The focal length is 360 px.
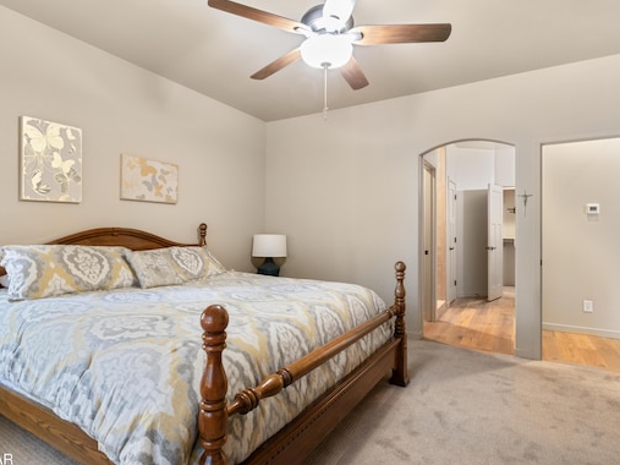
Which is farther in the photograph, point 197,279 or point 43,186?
point 197,279

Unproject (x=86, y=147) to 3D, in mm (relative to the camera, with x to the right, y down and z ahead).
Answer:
(-1797, -684, 2820)

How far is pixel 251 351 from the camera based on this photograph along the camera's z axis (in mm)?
1400

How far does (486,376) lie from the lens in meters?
2.90

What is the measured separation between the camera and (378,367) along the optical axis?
2357mm

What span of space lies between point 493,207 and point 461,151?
4.05 ft

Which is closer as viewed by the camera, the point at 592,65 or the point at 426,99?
the point at 592,65

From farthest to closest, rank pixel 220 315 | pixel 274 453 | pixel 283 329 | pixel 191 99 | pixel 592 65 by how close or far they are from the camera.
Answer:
pixel 191 99, pixel 592 65, pixel 283 329, pixel 274 453, pixel 220 315

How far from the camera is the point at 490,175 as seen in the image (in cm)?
637

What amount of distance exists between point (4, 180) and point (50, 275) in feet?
2.65

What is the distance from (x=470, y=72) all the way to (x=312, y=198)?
2.16 meters

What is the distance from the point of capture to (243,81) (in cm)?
349

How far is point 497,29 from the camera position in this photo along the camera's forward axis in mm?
2556

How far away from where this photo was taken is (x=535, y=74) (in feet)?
10.6

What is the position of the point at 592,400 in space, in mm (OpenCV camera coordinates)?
(1931, 1147, 2499)

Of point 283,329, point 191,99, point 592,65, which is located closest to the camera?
point 283,329

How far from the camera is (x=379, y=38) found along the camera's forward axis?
6.32 feet

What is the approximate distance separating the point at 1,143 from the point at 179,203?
1501mm

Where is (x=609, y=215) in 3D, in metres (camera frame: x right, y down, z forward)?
(3.31, -0.19, 3.98)

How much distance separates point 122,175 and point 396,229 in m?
2.76

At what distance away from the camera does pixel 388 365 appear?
8.35 feet

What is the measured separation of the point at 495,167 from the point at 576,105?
3476 mm

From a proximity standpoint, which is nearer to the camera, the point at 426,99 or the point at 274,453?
the point at 274,453
